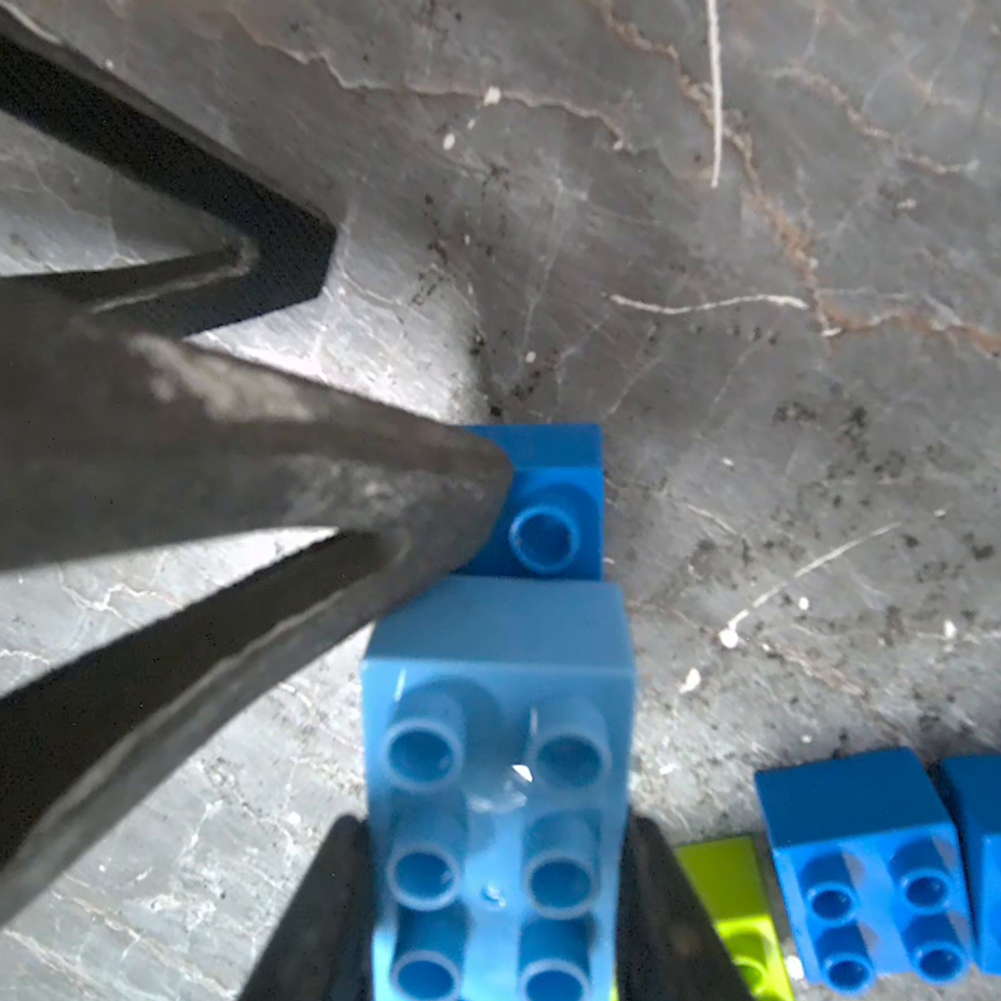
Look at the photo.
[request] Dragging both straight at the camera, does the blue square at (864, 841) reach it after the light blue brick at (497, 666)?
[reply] yes
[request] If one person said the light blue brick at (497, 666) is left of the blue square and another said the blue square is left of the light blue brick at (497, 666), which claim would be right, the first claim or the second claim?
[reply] the first claim
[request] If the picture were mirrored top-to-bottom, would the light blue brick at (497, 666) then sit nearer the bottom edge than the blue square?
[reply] yes
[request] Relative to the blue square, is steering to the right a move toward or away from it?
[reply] toward
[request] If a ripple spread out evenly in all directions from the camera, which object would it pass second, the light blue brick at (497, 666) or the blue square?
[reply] the blue square
